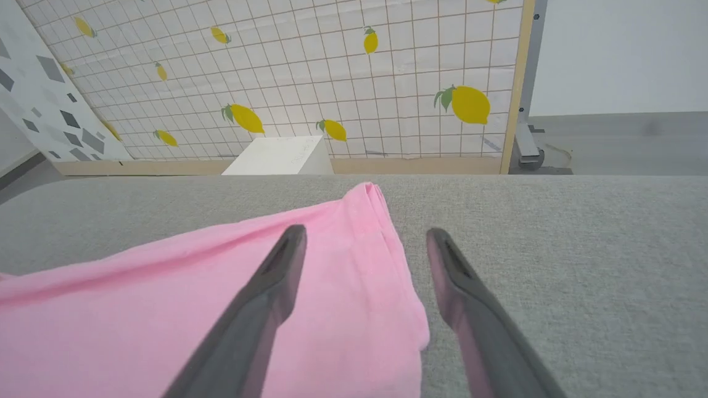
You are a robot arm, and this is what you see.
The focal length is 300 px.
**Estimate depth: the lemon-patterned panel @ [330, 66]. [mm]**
701 millimeters

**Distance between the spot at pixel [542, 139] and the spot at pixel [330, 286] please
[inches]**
34.4 inches

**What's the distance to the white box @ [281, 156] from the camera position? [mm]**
784 millimeters

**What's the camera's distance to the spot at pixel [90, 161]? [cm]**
118.9 centimeters

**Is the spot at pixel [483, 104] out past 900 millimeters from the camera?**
No

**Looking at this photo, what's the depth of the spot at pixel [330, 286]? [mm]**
176 millimeters

